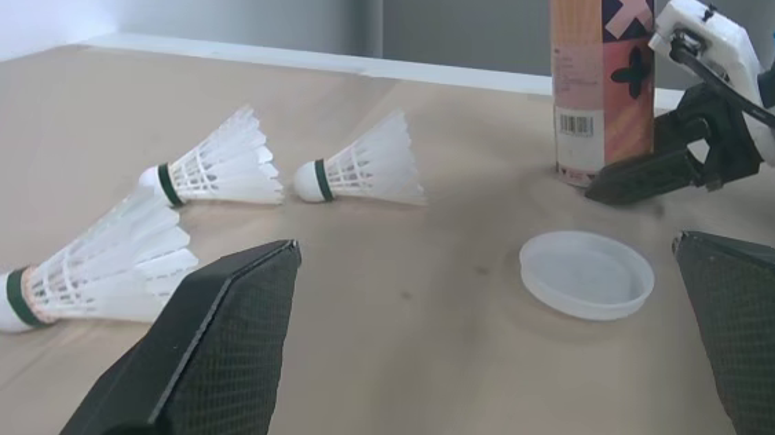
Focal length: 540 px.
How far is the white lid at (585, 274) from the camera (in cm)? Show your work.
Real size ≈ 6.7 cm
Edges: (521, 255), (648, 294)
Apparent size = √((648 - 521)² + (294 - 255)²) = 133 px
Distance from the camera = focal length · real size / apparent size = 540 · 6.7 / 133 = 27.2 cm
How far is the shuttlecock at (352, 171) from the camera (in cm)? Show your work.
Real size ≈ 7.6 cm
Edges: (293, 186), (414, 157)
Apparent size = √((414 - 293)² + (186 - 157)²) = 124 px
Distance from the camera = focal length · real size / apparent size = 540 · 7.6 / 124 = 33.1 cm
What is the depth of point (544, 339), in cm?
25.2
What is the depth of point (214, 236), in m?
0.312
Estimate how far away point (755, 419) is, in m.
0.076
